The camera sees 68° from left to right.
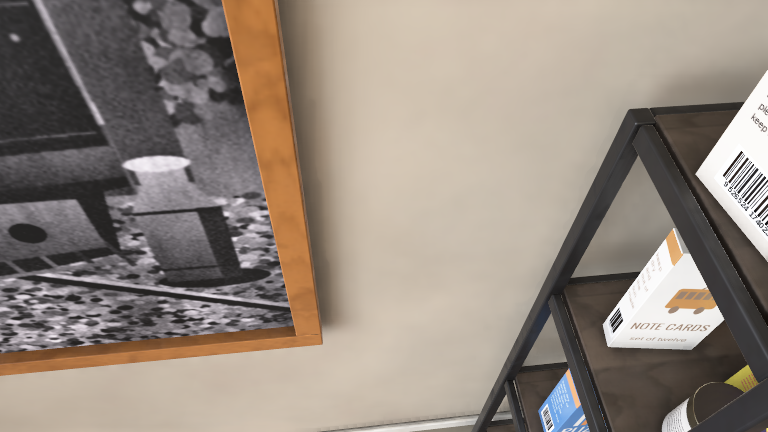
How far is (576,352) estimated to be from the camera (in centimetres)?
66.8

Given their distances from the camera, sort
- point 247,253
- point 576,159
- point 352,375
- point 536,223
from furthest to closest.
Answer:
1. point 352,375
2. point 536,223
3. point 247,253
4. point 576,159

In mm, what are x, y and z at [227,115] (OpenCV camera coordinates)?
(-136, -87, 496)

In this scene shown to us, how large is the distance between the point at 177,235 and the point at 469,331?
51.7cm

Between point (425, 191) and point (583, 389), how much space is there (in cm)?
28.6

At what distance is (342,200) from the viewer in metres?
0.63

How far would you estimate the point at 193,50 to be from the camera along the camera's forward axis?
44.0 cm

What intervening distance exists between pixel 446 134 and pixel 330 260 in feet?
0.81

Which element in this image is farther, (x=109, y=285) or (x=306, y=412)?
(x=306, y=412)

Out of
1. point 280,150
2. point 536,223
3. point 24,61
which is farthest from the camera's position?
point 536,223

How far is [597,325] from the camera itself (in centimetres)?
68.9

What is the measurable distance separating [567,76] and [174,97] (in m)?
0.35

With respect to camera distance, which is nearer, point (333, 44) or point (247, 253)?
point (333, 44)

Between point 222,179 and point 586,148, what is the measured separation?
0.38m

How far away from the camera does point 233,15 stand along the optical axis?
40.2 cm

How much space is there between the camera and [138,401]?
3.340ft

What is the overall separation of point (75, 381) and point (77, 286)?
0.33m

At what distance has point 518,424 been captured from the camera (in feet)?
2.96

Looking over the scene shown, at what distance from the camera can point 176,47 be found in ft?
1.43

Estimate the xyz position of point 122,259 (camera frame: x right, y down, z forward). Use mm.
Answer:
(-296, 49, 646)

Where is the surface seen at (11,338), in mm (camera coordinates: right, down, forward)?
(-496, 163, 759)

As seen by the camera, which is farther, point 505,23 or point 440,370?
point 440,370

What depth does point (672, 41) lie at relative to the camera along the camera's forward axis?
0.51 metres
